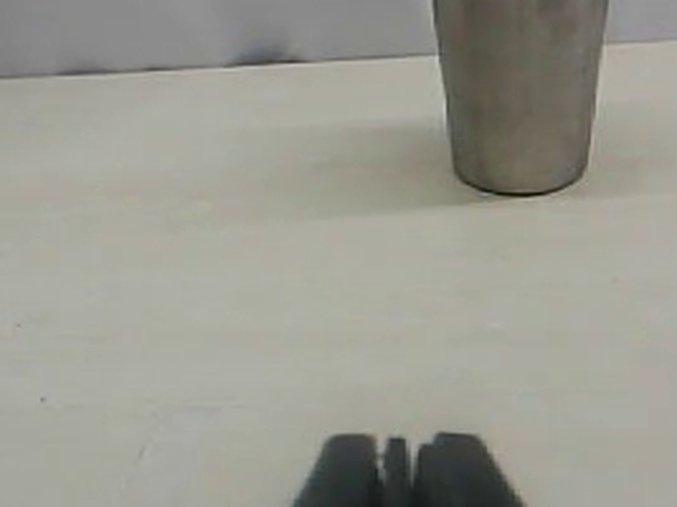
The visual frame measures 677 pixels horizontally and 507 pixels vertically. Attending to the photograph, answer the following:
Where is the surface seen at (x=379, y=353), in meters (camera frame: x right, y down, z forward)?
(0.015, 0.037, 0.456)

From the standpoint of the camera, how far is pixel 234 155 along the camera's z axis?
598mm

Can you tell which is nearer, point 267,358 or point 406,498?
point 406,498

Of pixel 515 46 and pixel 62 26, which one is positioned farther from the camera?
pixel 62 26

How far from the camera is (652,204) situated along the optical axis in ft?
1.743

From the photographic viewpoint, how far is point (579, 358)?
44.3 centimetres

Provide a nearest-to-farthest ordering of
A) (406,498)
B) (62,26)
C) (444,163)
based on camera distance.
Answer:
(406,498), (444,163), (62,26)

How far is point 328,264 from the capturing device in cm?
50.9

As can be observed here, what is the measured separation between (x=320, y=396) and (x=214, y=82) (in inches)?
11.17

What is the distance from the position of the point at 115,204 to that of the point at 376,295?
145 millimetres

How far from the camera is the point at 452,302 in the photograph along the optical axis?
479 mm

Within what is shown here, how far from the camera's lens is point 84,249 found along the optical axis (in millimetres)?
536

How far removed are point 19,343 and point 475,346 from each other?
172 mm

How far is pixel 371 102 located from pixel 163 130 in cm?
10.6

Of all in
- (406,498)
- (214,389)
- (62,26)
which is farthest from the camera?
(62,26)

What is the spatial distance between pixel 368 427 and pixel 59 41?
360mm

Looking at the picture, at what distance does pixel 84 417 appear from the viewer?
1.440 feet

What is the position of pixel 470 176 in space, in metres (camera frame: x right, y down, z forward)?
(0.059, -0.035, 0.554)

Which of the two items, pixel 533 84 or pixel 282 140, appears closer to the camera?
pixel 533 84

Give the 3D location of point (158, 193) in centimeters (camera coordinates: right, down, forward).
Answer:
(-8.1, -2.7, 57.2)

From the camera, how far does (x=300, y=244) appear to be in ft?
1.726

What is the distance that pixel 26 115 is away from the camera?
0.655 m

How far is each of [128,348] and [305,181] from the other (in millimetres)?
139
